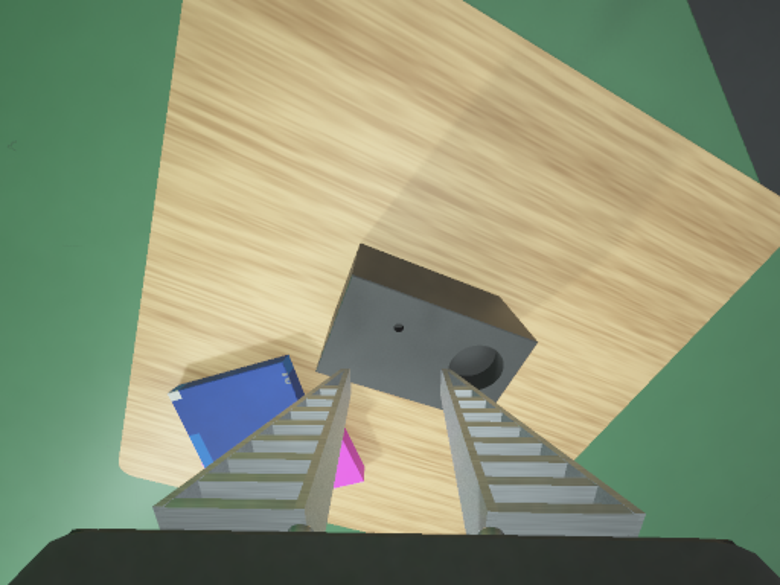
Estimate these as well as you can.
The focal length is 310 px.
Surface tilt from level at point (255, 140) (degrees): 0°
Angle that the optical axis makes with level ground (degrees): 66°
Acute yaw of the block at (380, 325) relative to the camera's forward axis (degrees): 65°
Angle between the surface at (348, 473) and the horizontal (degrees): 1°
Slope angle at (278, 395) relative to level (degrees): 11°
